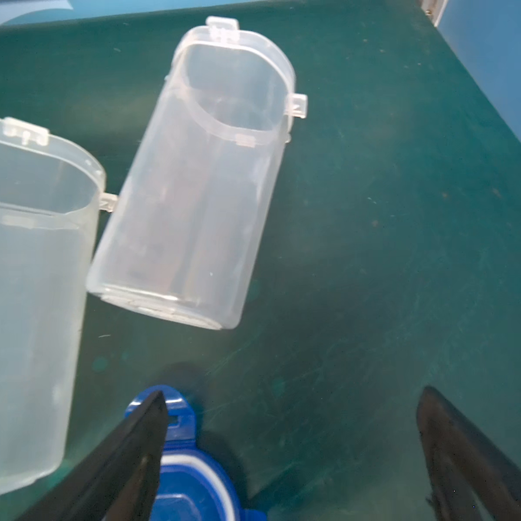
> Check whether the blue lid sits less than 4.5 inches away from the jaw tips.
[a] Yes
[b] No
a
